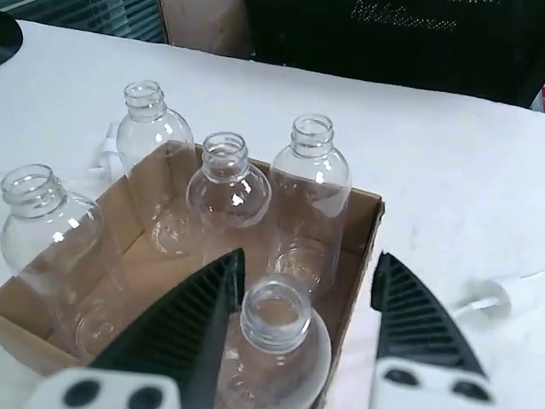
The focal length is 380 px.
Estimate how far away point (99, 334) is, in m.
0.225
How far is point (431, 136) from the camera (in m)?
0.373
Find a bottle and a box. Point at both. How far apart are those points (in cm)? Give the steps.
Bottle: at (156, 145), depth ~ 20.4 cm
Box: at (334, 307), depth ~ 23.6 cm
Difference across the image ~ 13.7 cm
Depth difference = 23.6 - 20.4 = 3.2 cm
Distance = sqrt(difference across the image**2 + depth difference**2) = sqrt(13.7**2 + 3.2**2) = 14.1 cm
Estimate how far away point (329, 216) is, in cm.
20.6
